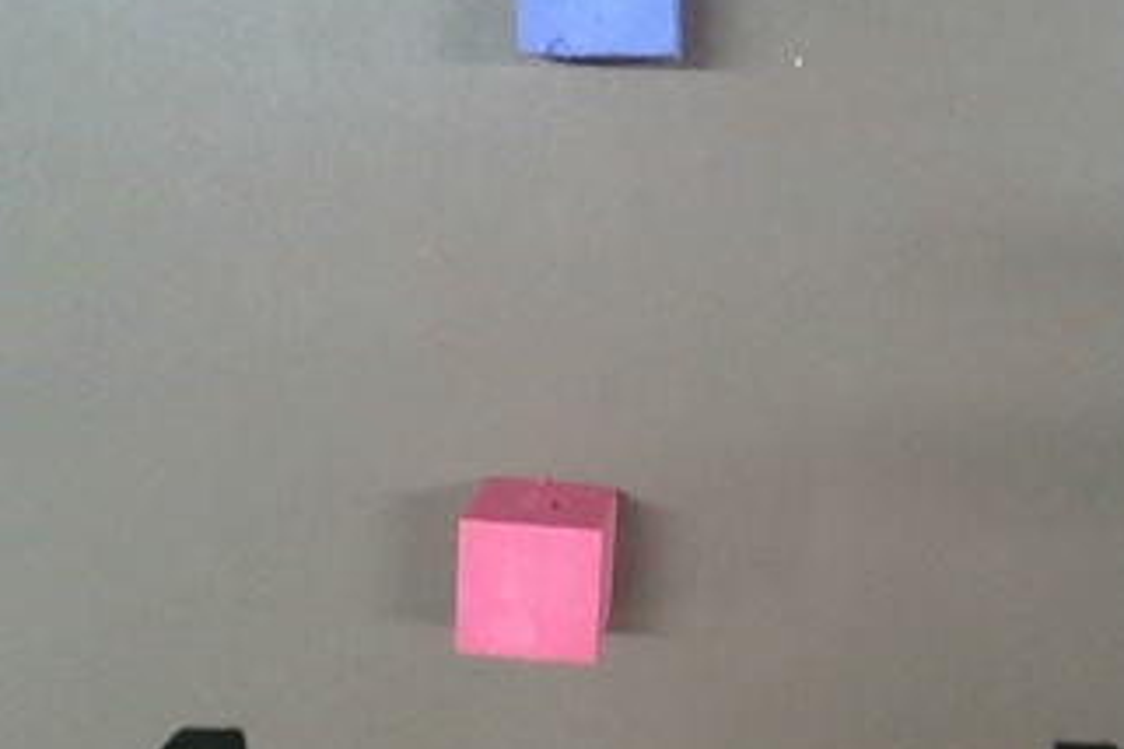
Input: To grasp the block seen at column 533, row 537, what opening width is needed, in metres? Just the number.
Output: 0.06
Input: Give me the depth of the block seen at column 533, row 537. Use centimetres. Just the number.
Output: 56
